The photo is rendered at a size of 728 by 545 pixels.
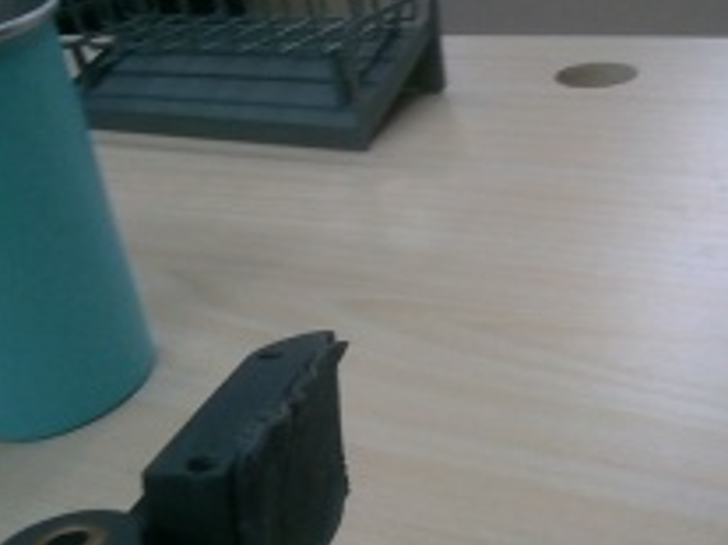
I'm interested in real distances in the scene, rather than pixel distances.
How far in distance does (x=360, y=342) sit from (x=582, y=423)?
0.281ft

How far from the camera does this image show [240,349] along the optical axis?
0.273m

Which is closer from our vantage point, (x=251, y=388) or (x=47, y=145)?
(x=251, y=388)

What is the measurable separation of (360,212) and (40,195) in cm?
15.3

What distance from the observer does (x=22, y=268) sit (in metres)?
0.225

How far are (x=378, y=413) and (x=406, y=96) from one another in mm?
286

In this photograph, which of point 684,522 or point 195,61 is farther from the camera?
point 195,61

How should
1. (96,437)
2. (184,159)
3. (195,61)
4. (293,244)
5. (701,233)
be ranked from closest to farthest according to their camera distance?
(96,437) < (701,233) < (293,244) < (184,159) < (195,61)

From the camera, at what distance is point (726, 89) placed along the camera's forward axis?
1.329 ft

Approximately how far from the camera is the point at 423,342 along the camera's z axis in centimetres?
25.6

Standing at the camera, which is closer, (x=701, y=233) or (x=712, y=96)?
(x=701, y=233)

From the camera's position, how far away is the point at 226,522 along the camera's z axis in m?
0.070

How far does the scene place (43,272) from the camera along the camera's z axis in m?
0.229

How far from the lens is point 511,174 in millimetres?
358

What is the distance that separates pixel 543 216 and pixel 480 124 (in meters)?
0.114

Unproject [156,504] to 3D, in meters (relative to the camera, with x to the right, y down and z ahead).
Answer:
(-0.018, 0.021, 0.071)

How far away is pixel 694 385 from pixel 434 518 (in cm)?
8.7

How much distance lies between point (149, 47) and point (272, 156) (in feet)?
0.534

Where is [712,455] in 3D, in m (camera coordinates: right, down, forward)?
(0.092, 0.048, 0.187)

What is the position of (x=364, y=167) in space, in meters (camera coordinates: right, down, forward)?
(0.002, -0.052, 0.392)

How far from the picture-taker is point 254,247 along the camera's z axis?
0.338 metres

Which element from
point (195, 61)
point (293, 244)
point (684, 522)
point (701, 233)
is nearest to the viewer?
point (684, 522)

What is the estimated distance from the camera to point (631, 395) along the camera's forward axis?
0.213 m
